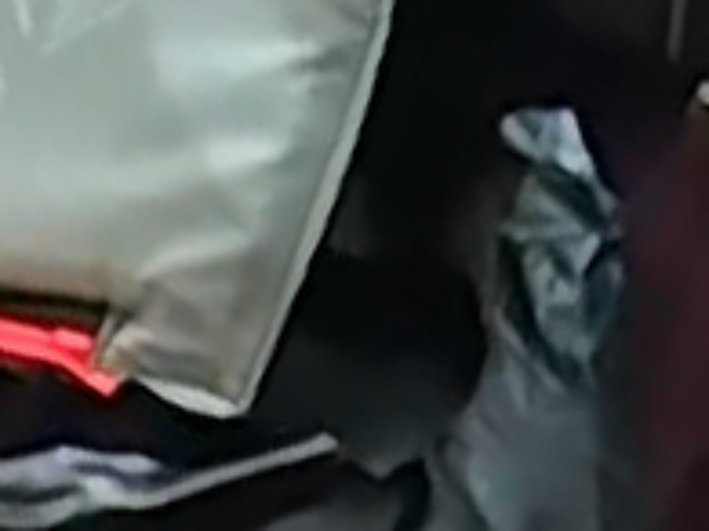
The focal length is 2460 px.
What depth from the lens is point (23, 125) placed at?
800 millimetres

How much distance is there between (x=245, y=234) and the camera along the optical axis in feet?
2.478

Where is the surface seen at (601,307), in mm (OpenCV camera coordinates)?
(96, 16, 962)

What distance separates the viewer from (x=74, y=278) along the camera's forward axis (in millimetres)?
761

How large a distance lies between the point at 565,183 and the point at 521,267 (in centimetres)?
4.6

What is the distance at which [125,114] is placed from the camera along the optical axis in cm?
78.3

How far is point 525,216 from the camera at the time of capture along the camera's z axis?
3.197 ft

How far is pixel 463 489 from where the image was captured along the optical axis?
35.70 inches

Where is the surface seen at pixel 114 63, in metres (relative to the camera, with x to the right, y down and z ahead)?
(-0.077, -0.065, 0.790)

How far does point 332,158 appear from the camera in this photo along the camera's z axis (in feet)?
2.494

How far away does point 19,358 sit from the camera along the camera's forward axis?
2.489ft

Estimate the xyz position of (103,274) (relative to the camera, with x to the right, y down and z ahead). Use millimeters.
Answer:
(-77, 3, 753)

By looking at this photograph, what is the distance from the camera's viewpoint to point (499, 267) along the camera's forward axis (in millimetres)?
961
